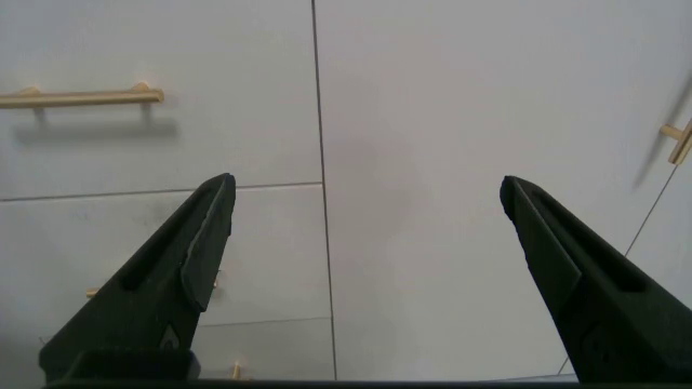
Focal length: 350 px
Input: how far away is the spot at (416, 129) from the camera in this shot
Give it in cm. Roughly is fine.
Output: Roughly 37 cm.
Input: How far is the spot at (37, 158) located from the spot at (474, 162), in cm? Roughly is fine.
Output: Roughly 44 cm.
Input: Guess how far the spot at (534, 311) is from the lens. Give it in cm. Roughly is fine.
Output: Roughly 58 cm.
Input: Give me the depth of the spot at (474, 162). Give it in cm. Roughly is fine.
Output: Roughly 40 cm.
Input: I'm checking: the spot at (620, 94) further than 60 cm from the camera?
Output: Nope.
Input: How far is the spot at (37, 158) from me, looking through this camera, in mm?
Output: Roughly 336 mm.
